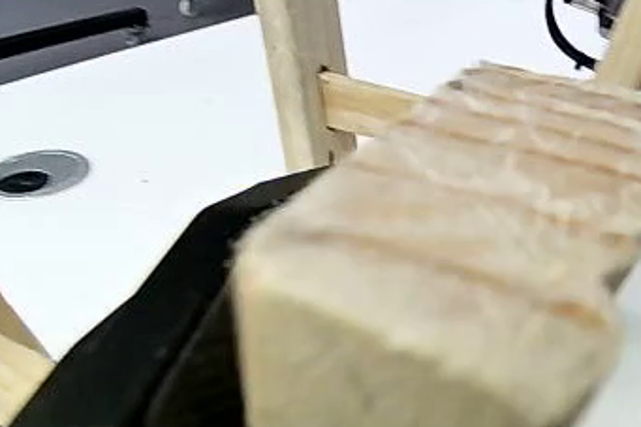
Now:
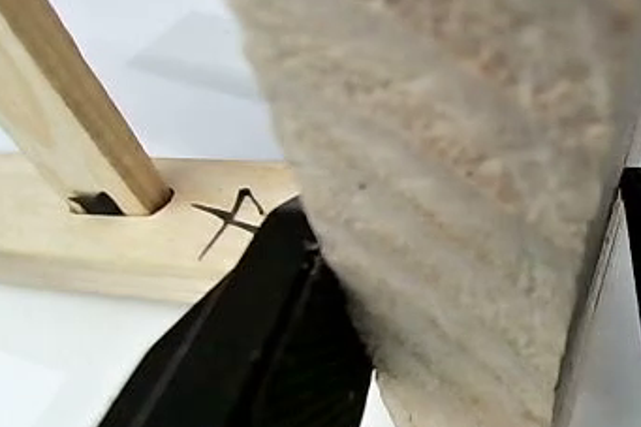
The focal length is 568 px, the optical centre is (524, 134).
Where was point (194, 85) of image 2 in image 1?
hidden
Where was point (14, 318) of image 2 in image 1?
out of view
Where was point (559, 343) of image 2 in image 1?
moved
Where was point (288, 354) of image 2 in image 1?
on the gripper
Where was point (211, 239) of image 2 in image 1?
out of view
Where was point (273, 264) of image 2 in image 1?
on the gripper
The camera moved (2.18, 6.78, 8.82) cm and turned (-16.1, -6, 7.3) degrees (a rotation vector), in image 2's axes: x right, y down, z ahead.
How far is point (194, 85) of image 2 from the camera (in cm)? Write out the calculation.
Same point in image 1: hidden, so can't triangulate
Depth ≈ 24.1 cm
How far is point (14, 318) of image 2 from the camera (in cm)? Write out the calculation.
Same point in image 1: out of view, so can't triangulate
Depth ≈ 16.6 cm
